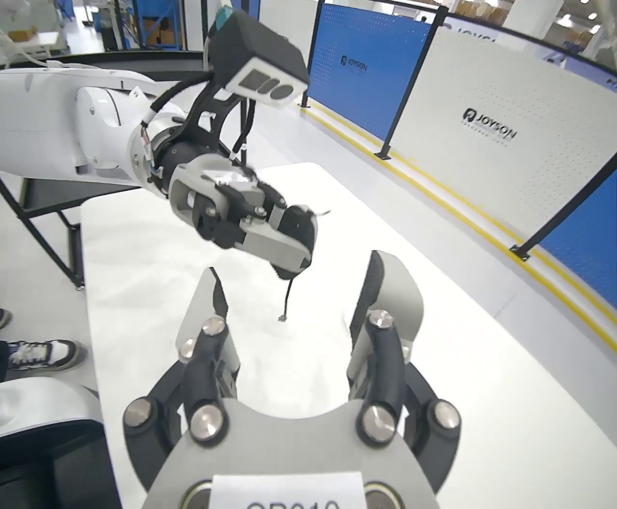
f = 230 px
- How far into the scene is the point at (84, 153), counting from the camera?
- 8.9 inches
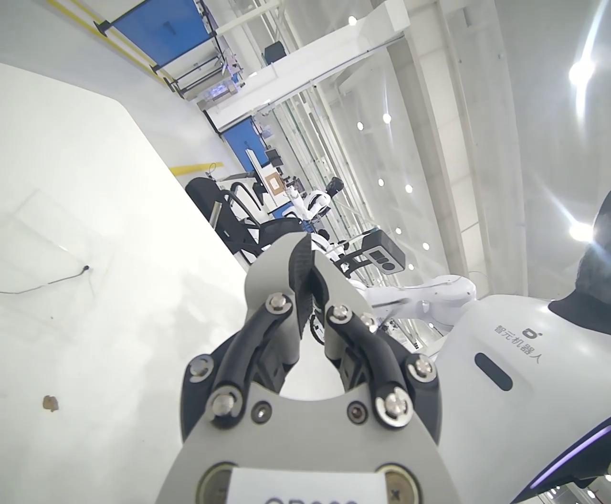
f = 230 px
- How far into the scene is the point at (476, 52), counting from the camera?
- 95.0 inches
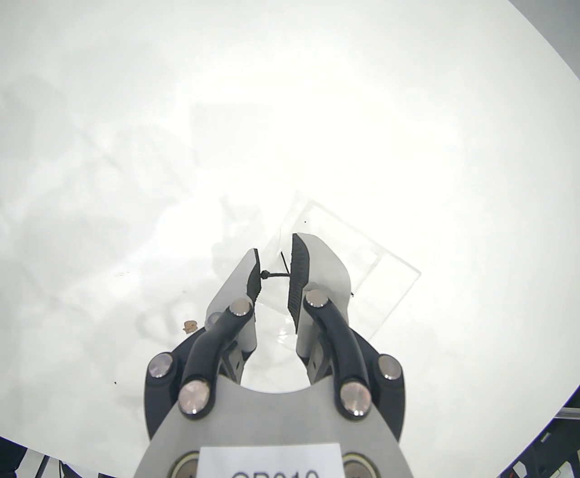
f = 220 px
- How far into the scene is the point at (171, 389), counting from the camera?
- 2.5 inches
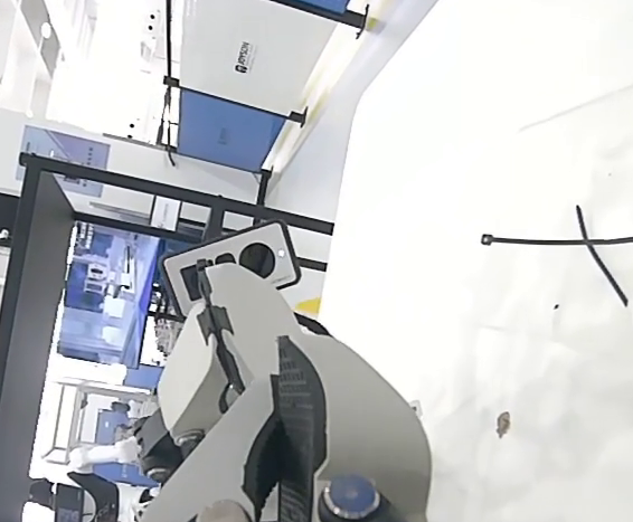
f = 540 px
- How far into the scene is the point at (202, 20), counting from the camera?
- 120.7 inches
